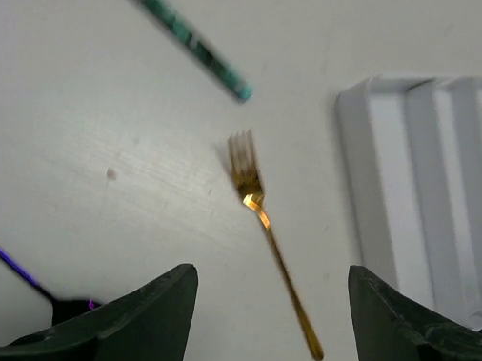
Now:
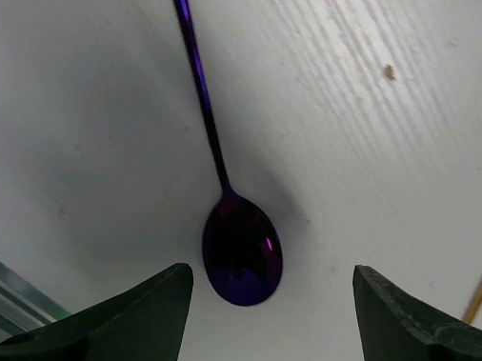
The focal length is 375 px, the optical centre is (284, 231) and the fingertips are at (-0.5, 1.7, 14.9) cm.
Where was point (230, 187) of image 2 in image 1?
[58, 300]
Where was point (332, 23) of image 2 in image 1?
[57, 166]
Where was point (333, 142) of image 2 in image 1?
[107, 230]
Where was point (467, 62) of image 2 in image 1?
[153, 143]
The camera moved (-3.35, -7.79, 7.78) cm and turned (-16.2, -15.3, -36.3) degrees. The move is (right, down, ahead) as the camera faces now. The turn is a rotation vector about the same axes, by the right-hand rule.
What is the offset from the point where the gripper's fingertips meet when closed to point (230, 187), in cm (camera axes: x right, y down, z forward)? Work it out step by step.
Same point in image 1: (58, 300)
Lens distortion: small
Without the rotation = (58, 300) rotated by (16.2, 15.3, 36.3) degrees = (202, 91)
Shift in y = 91 - 187 = -96 px
Pixels from centre = 91 - 231 = -140 px
Depth = (focal length * move down - pixels from centre * move ahead) / shift = (375 * (-7.79) - (-140) * 7.78) / (-96) = (-2921.25 - (-1089.2)) / (-96) = -1832.05 / (-96) = 19.1 cm
Right of the camera = (x - centre x) * depth / focal length = (230 - 284) * 19.1 / 375 = -2.8 cm
Down from the camera = (y - centre y) * depth / focal length = (187 - 231) * 19.1 / 375 = -2.2 cm
Offset = (right, down, depth) - fingertips = (-2.8, -2.2, 19.1) - (-0.5, 1.7, 14.9) = (-2.3, -3.9, 4.2) cm
Is that point where the fingertips would close? no
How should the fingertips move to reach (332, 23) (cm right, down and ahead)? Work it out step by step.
Same point in image 1: (57, 166)
Lens distortion: too large to triangulate
Depth by eye ~ 15.3 cm
Right of the camera = (x - centre x) * depth / focal length = (332 - 284) * 15.3 / 375 = 2.0 cm
Down from the camera = (y - centre y) * depth / focal length = (23 - 231) * 15.3 / 375 = -8.5 cm
Offset = (right, down, depth) - fingertips = (2.0, -8.5, 15.3) - (-0.5, 1.7, 14.9) = (2.5, -10.2, 0.4) cm
Is that point where the fingertips would close? no
